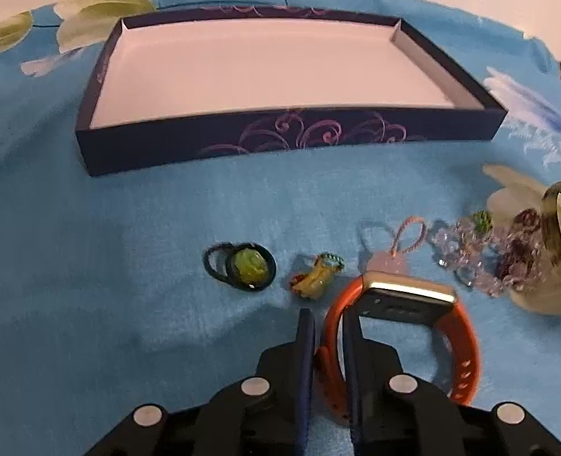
the depth at the surface at x=265, y=294? From the viewpoint of this photo, the surface at x=265, y=294 is 146 millimetres away.
nearer the camera? the surface at x=478, y=37 or the surface at x=224, y=176 Between the surface at x=478, y=37 and the surface at x=224, y=176, the one that comes first in depth is the surface at x=224, y=176.
Tell me if the surface at x=512, y=302 is beyond 90 millimetres from the camera. (yes/no) Yes.
Report the point-to-point distance between the surface at x=194, y=395 and the surface at x=265, y=294. Measured in 3D, the distance from the surface at x=194, y=395 to the surface at x=265, y=294 is 52 millimetres.
Need to know the nearer one: the surface at x=113, y=153 or the surface at x=194, y=395. Between the surface at x=113, y=153 and the surface at x=194, y=395, the one more in the foreground is the surface at x=194, y=395.
